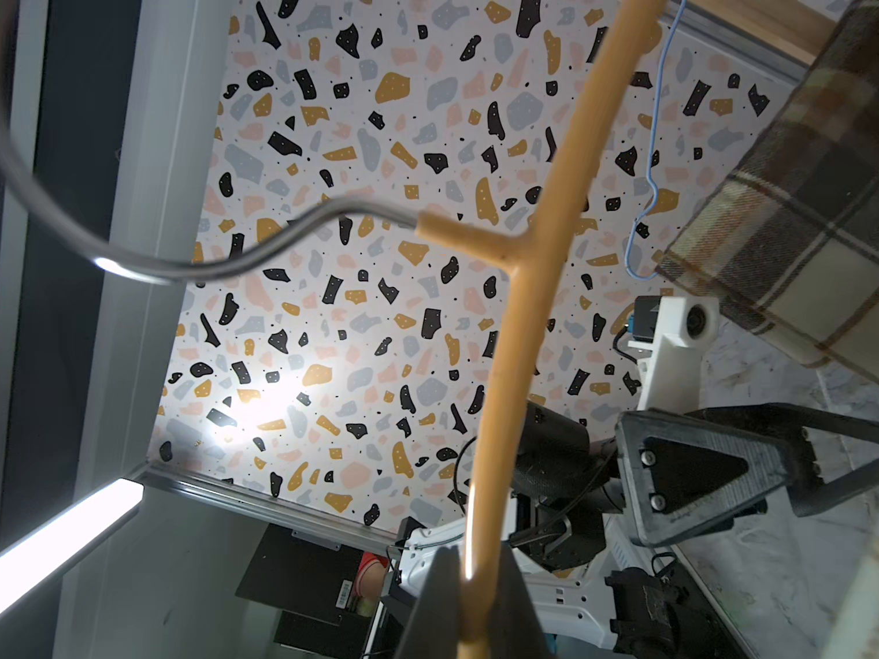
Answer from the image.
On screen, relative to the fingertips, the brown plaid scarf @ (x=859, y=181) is higher.
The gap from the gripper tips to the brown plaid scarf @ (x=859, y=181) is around 42 cm.
